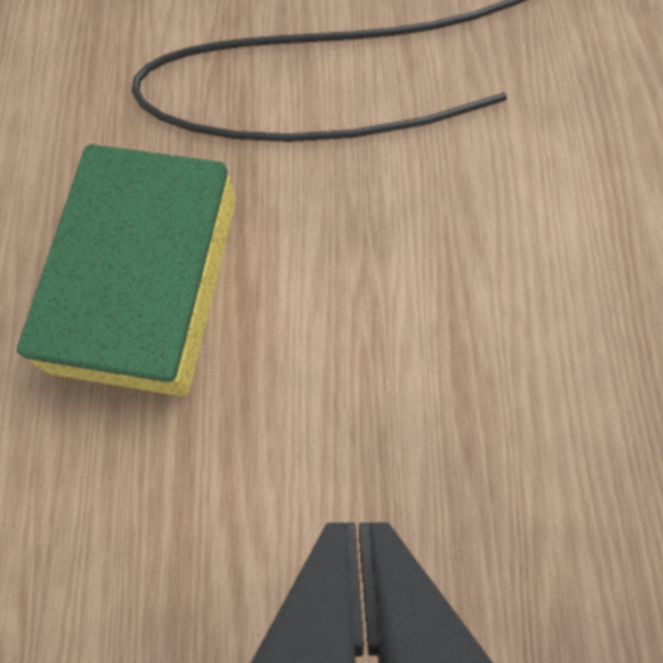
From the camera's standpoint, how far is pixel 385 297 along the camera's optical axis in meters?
0.248

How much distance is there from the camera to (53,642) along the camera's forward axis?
206 millimetres

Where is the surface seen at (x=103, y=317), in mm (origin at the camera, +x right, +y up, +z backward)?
(-80, 5, -218)

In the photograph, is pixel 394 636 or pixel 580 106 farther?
pixel 580 106

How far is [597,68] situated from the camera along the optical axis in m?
0.285

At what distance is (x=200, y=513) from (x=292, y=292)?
9.1 cm

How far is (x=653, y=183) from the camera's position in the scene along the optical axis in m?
0.265

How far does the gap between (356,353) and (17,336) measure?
13.3cm

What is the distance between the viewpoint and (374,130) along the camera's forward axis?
0.271m

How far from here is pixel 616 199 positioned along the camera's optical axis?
263 mm

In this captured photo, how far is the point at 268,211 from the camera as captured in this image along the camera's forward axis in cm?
26.2

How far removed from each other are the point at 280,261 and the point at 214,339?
42 mm

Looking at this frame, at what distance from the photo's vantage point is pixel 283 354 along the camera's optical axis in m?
0.240

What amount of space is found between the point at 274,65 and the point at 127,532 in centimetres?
20.8

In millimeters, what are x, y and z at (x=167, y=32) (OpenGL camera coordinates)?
(-76, 138, -294)

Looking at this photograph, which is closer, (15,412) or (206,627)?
(206,627)

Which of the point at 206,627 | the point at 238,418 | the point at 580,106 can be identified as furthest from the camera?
the point at 580,106
